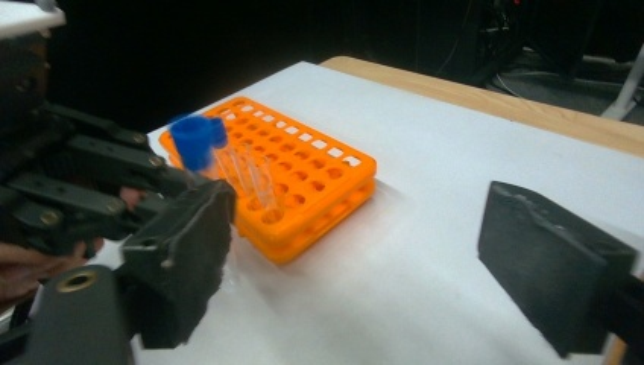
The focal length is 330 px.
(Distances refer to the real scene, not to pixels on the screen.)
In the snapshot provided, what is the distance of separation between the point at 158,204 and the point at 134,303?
89mm

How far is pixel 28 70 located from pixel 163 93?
955 mm

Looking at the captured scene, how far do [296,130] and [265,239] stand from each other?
0.175 m

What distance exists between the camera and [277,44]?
1.369 m

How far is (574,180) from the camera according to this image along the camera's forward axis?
0.307 m

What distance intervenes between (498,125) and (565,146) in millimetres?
72

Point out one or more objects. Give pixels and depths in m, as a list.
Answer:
- orange rack (304, 175): 0.300 m
- blue-capped tube (193, 142): 0.134 m

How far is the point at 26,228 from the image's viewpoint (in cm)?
13.3

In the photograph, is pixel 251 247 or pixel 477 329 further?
pixel 251 247

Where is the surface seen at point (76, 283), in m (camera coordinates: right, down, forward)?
(-0.047, 0.019, 0.063)

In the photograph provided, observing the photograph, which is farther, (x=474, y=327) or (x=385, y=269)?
(x=385, y=269)

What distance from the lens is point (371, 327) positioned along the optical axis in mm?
231

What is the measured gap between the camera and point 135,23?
0.893 m

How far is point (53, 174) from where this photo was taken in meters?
0.164

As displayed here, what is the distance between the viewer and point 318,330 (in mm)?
235

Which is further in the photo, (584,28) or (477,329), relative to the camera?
(584,28)

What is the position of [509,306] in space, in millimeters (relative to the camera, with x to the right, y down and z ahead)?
(131, 86, 228)

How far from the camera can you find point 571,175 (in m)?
0.312
